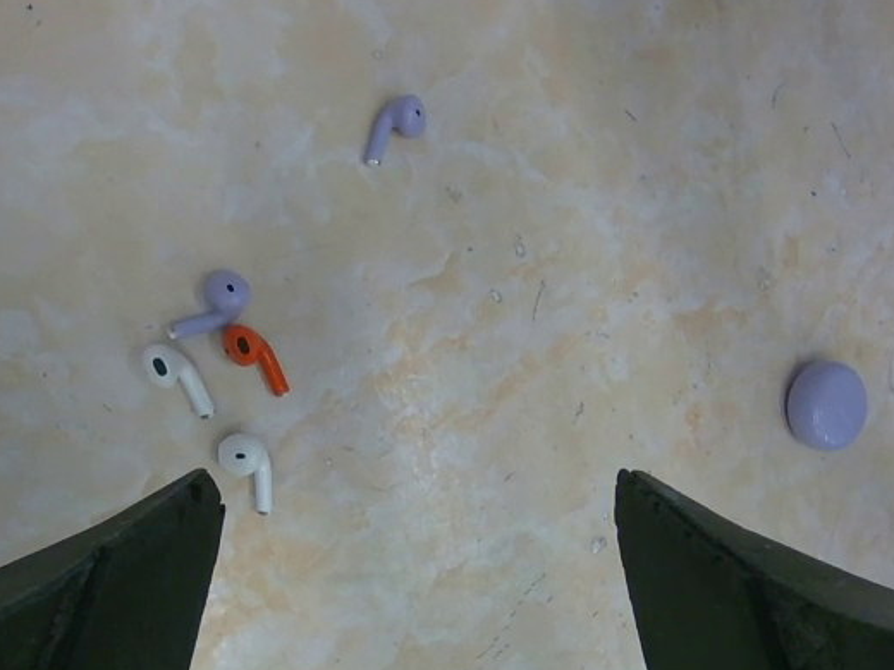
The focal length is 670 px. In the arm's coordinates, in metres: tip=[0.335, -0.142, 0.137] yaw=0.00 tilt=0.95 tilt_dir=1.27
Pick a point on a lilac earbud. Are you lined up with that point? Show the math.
Lilac earbud: pixel (403, 114)
Going straight down, the gripper lands at: (305, 457)
Gap right in the image: about 0.036 m
Gap up in the image: about 0.135 m
Image right, in the arm's axes = (cos(yaw), sin(yaw)) = (cos(0.00), sin(0.00)) = (1.000, 0.000)
Image up, in the arm's axes = (-sin(yaw), cos(yaw)) = (0.000, 1.000)
Move = gap right * image right + gap up * image up = 0.036 * (1.000, 0.000) + 0.135 * (0.000, 1.000) = (0.036, 0.135) m
Goal = tip + move = (0.335, -0.142) + (0.036, 0.135) = (0.371, -0.007) m
Length of the move = sqrt(0.036^2 + 0.135^2) = 0.140 m
Lined up (within 0.02 m)? 0.140 >= 0.02, so no
